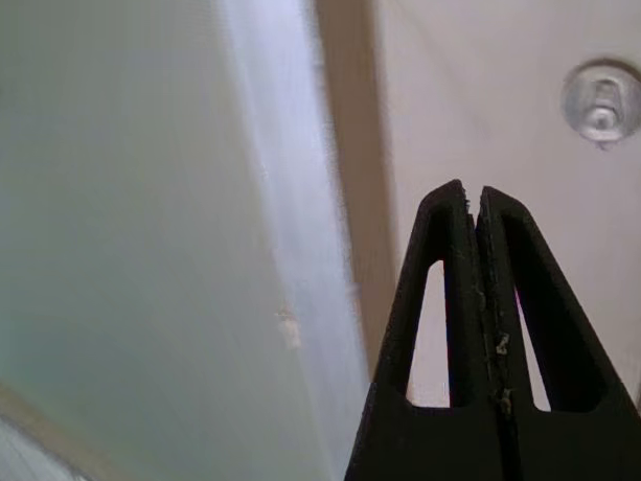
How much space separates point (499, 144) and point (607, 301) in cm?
14.2

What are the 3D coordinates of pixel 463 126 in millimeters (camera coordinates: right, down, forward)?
(93, -74, 430)

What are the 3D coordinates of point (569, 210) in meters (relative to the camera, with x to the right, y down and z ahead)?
(0.164, -0.020, 0.430)

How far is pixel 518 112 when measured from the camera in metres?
0.405

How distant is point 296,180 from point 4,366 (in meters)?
0.477

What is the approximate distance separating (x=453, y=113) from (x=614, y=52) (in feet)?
0.355

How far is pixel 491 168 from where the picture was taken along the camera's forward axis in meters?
0.436

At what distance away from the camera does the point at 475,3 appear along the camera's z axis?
1.237 feet

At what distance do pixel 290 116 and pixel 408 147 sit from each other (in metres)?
0.319

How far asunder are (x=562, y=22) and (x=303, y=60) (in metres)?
0.273

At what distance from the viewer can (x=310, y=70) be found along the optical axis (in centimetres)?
14.0

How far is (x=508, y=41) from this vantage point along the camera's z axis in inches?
14.97

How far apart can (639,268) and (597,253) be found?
2.9 cm

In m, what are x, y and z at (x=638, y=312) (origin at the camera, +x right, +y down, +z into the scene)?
(0.223, 0.050, 0.453)

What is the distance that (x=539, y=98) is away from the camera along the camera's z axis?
393mm

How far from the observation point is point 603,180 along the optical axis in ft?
1.330

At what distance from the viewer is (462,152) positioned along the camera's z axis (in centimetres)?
44.2

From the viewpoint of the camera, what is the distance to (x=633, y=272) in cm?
43.6
